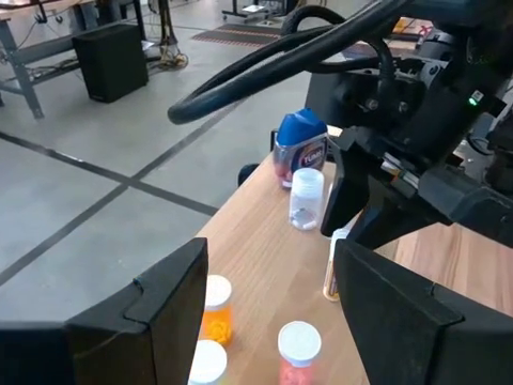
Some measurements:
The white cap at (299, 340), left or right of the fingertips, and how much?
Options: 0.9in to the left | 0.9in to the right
0.9in to the right
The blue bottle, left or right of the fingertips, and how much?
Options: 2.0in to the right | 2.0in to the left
2.0in to the right
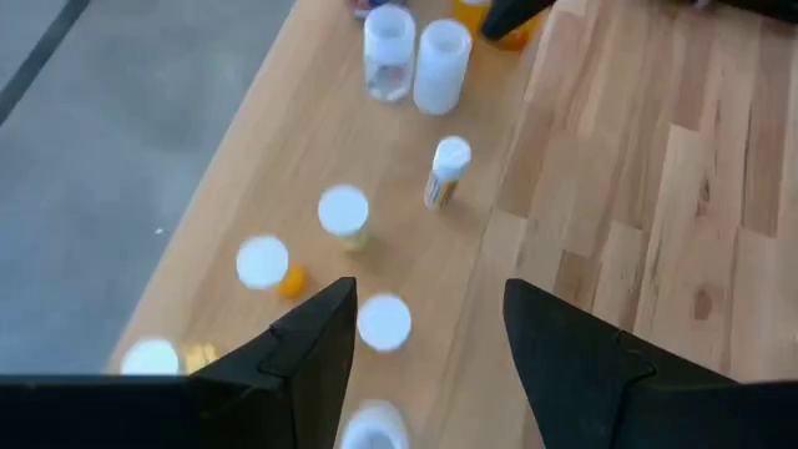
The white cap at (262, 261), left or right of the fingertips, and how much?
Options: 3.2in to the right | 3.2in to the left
3.2in to the left
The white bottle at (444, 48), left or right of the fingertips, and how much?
0.6in to the right
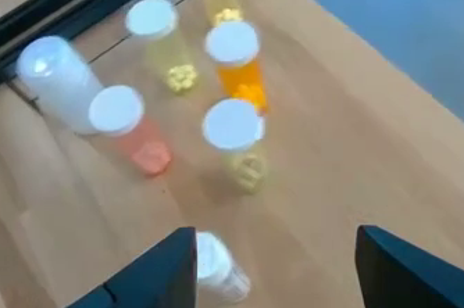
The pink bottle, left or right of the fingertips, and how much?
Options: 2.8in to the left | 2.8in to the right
2.8in to the left
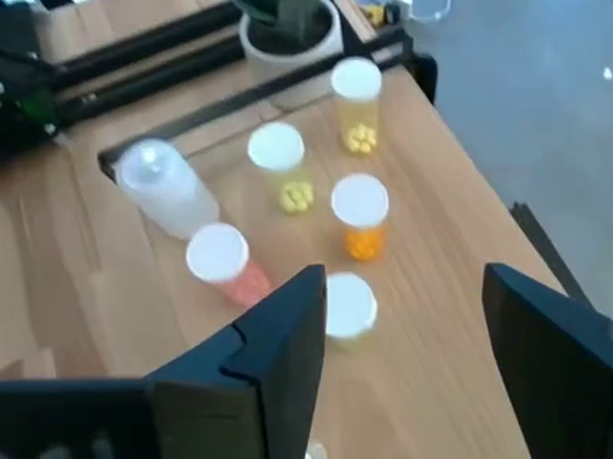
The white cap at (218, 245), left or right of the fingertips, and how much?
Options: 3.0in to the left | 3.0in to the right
3.0in to the left
